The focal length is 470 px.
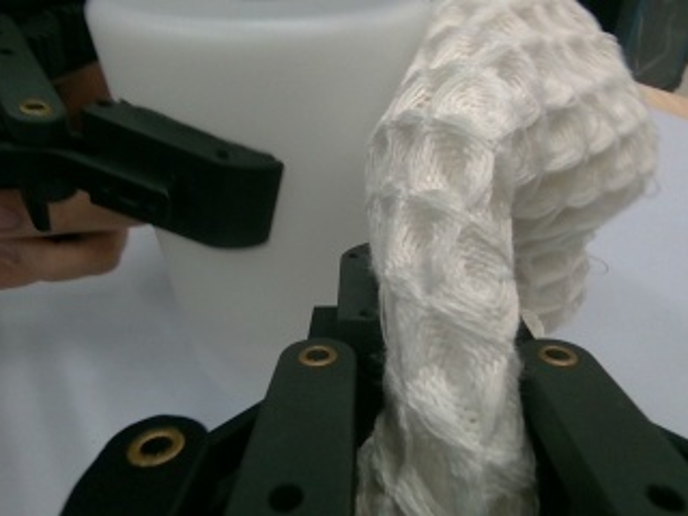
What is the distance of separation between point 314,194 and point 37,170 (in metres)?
0.06

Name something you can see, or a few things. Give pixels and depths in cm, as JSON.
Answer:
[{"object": "cloth", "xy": [497, 216], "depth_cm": 7.3}, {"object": "cup", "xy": [271, 108], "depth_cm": 10.8}]

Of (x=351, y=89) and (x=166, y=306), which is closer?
(x=351, y=89)

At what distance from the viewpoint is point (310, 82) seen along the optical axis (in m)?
0.10

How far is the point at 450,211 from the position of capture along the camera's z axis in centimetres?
6.9

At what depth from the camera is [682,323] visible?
210 millimetres

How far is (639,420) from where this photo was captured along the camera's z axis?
0.191 ft

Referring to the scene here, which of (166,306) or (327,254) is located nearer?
(327,254)

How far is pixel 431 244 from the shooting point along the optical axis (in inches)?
2.77

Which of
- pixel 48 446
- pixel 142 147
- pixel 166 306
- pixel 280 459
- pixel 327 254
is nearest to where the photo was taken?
pixel 280 459

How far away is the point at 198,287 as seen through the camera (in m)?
0.15

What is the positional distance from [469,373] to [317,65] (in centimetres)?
7.3

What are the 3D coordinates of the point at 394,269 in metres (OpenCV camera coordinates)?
(0.008, 0.002, 0.071)

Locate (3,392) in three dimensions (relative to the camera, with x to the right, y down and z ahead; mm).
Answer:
(-155, 61, 221)

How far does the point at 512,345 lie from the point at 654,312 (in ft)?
0.63

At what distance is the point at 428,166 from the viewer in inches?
2.84

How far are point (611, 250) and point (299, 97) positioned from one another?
215 millimetres

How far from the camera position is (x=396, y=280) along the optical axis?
7.1 centimetres
